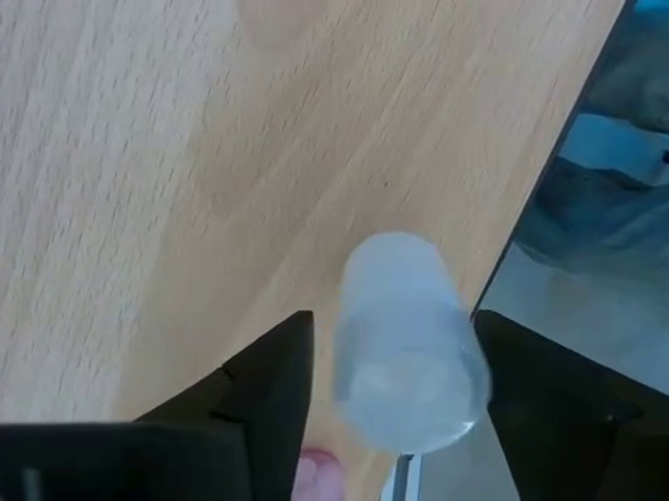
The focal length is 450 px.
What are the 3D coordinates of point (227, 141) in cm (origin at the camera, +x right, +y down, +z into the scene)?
(-3.1, -3.2, 13.2)

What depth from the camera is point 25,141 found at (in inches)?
5.01

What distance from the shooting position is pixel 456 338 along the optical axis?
3.70 inches

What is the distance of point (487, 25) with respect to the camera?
12.8 centimetres

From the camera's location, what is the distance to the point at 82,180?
132mm

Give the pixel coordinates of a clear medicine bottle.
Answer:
(409, 341)

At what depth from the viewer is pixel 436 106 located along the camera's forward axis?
13.3cm

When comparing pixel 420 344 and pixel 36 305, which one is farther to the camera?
pixel 36 305

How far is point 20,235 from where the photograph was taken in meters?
0.134

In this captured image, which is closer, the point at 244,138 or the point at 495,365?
the point at 495,365

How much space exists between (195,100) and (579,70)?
0.113 m

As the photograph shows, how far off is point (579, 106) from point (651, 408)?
0.111 m

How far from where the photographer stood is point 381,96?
0.132 meters

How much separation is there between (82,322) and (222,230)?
54mm

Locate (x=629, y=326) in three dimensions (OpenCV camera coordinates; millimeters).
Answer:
(682, 176, 1011)

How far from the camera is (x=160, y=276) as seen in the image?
0.142 meters

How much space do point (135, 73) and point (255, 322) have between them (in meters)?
0.081

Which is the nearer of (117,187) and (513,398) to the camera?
(513,398)
